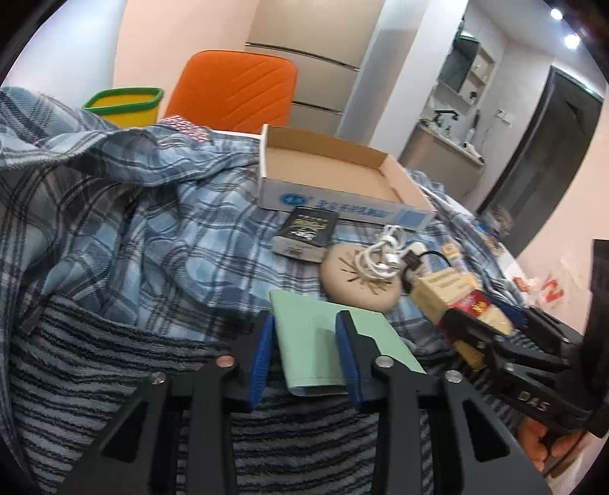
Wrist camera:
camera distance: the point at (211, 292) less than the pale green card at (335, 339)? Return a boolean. False
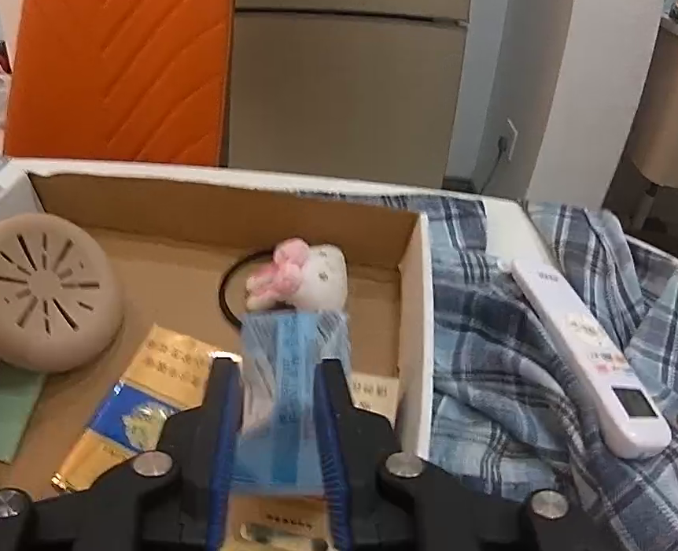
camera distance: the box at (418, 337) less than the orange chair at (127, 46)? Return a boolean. True
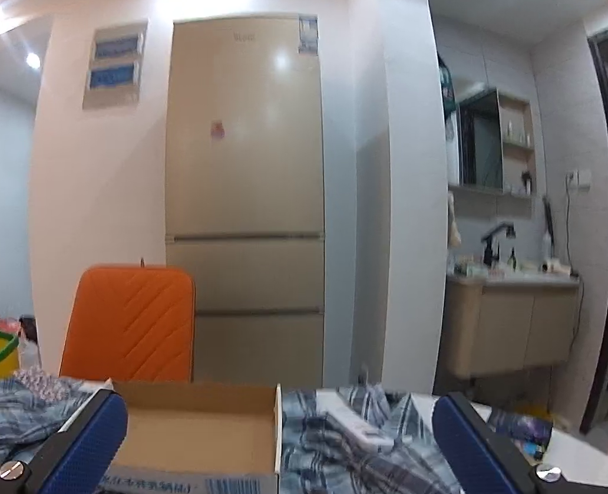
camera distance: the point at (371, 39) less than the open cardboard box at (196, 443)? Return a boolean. False
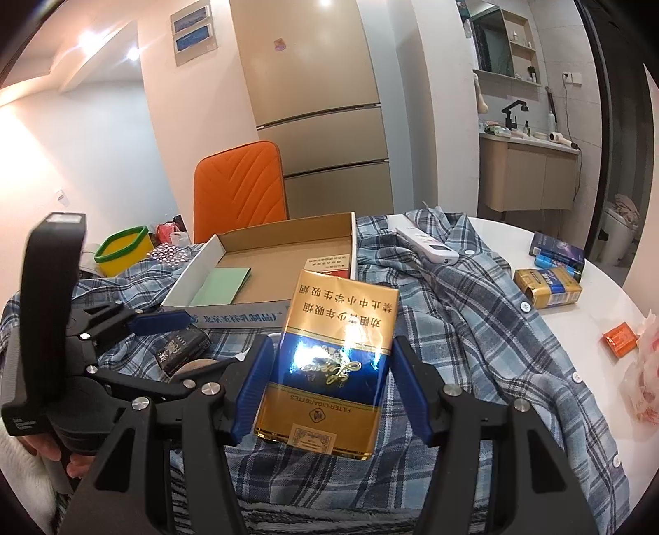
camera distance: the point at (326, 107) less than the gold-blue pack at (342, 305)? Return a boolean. False
